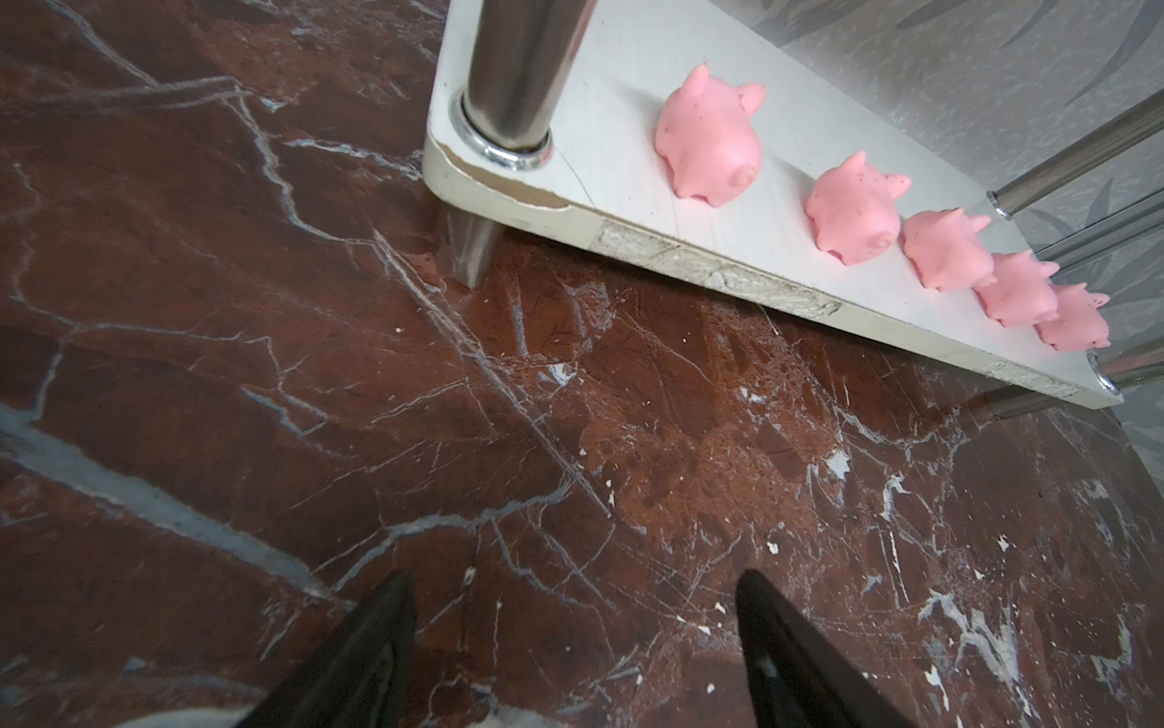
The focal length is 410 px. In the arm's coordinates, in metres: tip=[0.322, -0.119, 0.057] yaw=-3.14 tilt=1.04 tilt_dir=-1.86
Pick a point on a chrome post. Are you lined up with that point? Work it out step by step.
Chrome post: pixel (527, 43)
Going straight down, the gripper lands at: (509, 601)
Offset right in the image ≈ -0.035 m (as if seen from straight overhead; perspective puts the point's pixel right of the landing spot)
Offset up in the image ≈ 0.106 m
Image right, in the arm's axes = (cos(yaw), sin(yaw)) = (cos(-3.14), sin(-3.14)) = (-1.000, -0.002)
Image up, in the arm's axes = (-sin(yaw), cos(yaw)) = (0.002, -1.000)
Move = offset right × image right + offset up × image up = -0.035 × (-1.000, -0.002) + 0.106 × (0.002, -1.000) = (0.035, -0.106) m
New position = tip + move = (0.322, -0.119) + (0.035, -0.106) = (0.357, -0.225) m
Length of the move = √(0.035² + (-0.106)²) = 0.112 m
Lined up (within 0.02 m)? 0.112 ≥ 0.02, so no
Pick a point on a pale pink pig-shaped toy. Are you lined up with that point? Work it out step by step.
Pale pink pig-shaped toy: pixel (709, 147)
Going straight down, the gripper lands at: (509, 601)
Offset right in the image ≈ 0.030 m
Offset up in the image ≈ 0.122 m
Image right, in the arm's axes = (cos(yaw), sin(yaw)) = (cos(-3.14), sin(-3.14)) = (-1.000, -0.002)
Image up, in the arm's axes = (-sin(yaw), cos(yaw)) = (0.002, -1.000)
Move = offset right × image right + offset up × image up = 0.030 × (-1.000, -0.002) + 0.122 × (0.002, -1.000) = (-0.030, -0.122) m
New position = tip + move = (0.322, -0.119) + (-0.030, -0.122) = (0.292, -0.241) m
Length of the move = √((-0.030)² + (-0.122)²) = 0.126 m
Lined up (within 0.02 m)? 0.126 ≥ 0.02, so no
